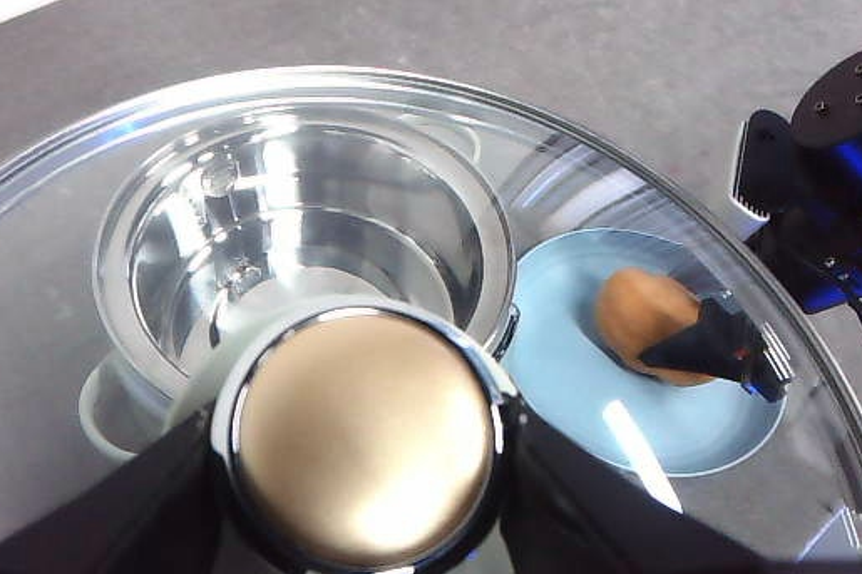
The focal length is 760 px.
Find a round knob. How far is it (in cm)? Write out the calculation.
Position in the image: (365, 415)
Edges: (366, 315), (366, 568)
Span in the image = 568 − 315 = 253 px
Physical span ≈ 3.5 cm
Depth = focal length × physical span ÷ span in the image = 760 × 3.5 ÷ 253 = 10.5 cm
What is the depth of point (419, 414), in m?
0.108
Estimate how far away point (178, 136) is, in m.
0.202
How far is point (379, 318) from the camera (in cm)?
11.4
